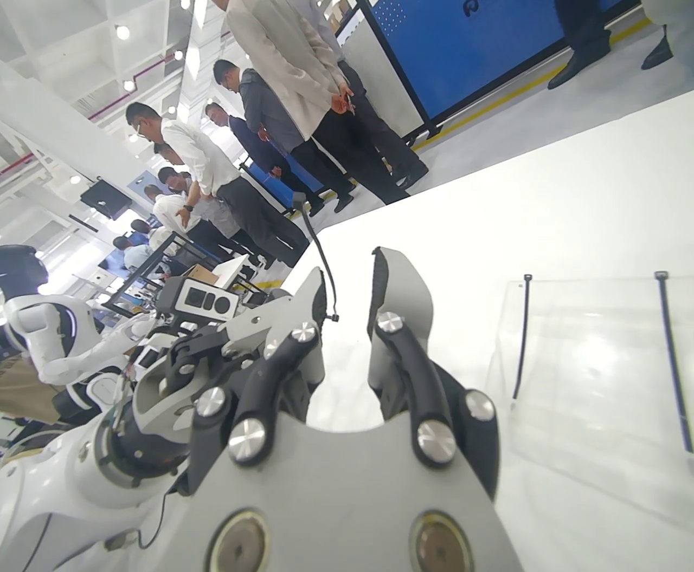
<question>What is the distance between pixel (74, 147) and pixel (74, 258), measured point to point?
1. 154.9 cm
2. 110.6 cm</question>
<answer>1. 154.9 cm</answer>
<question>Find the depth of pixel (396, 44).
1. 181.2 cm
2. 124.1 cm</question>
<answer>1. 181.2 cm</answer>
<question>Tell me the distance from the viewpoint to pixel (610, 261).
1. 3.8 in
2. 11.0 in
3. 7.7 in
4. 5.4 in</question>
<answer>3. 7.7 in</answer>
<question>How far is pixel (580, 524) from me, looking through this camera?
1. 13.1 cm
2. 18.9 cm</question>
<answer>1. 13.1 cm</answer>
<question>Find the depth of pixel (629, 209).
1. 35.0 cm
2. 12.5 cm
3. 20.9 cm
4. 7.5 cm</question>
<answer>3. 20.9 cm</answer>
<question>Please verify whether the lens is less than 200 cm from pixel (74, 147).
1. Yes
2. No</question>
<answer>2. No</answer>
